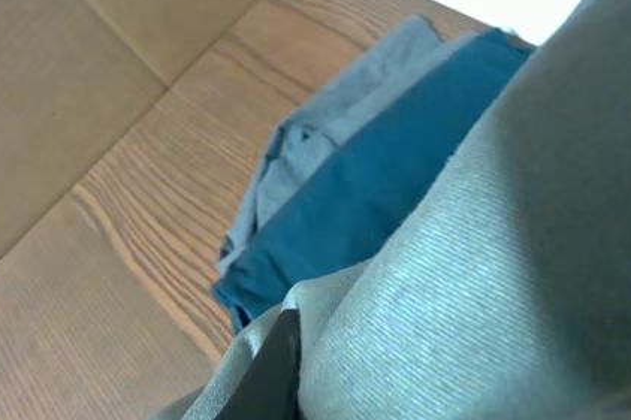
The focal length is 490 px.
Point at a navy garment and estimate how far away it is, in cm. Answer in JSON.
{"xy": [331, 229], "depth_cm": 30.7}
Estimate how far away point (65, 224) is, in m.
0.440
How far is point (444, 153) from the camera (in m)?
0.315
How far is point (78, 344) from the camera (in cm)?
38.4
